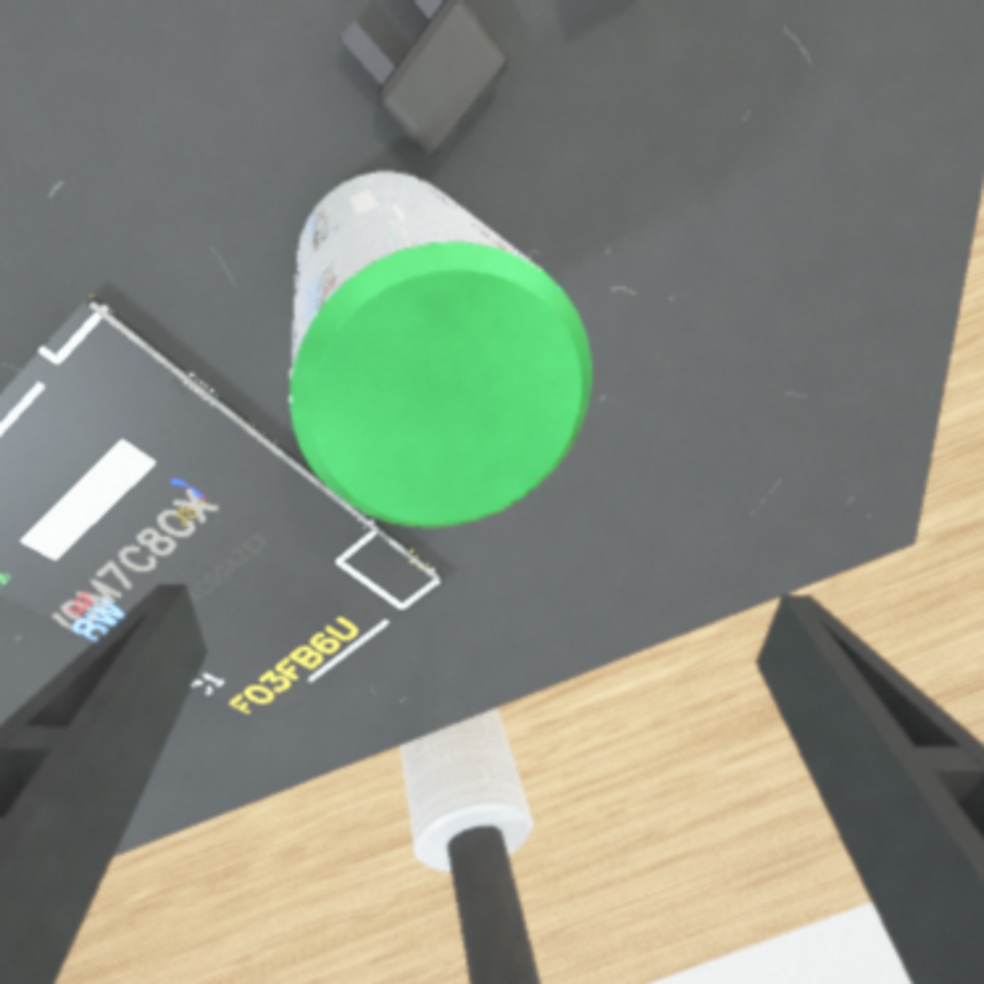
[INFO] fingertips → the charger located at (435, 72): 18cm
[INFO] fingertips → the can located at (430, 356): 6cm
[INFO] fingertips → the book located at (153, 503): 21cm
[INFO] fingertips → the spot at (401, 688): 29cm
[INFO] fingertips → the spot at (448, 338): 6cm
